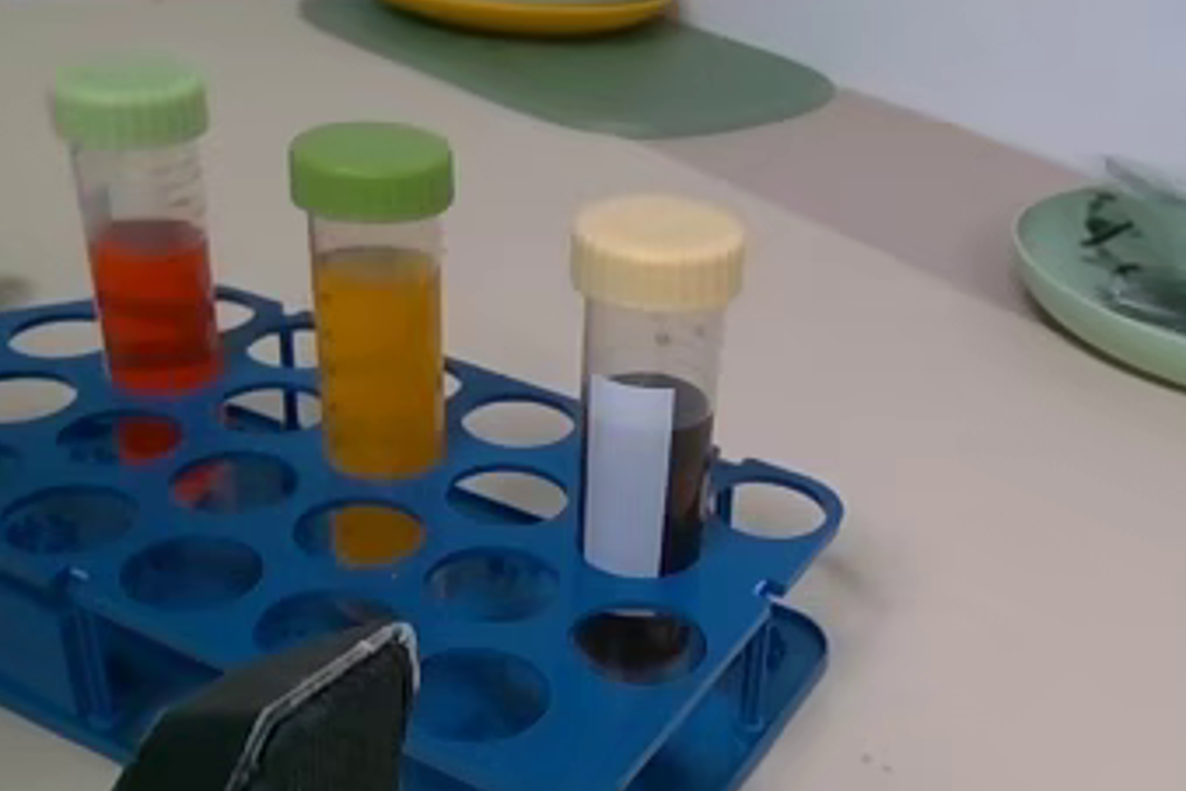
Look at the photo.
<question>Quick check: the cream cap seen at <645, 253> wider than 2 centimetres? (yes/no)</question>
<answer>Yes</answer>
